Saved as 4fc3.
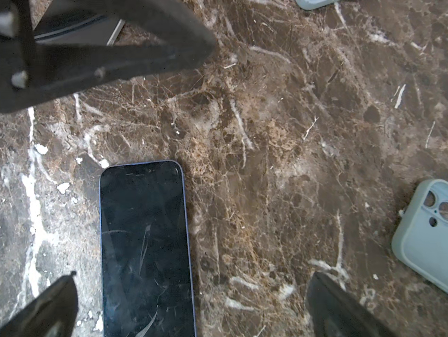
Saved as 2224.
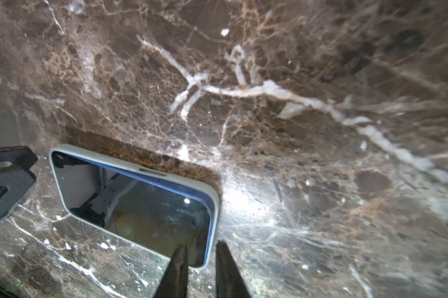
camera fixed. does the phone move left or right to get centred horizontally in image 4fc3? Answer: Right.
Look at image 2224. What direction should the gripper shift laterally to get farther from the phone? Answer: Right.
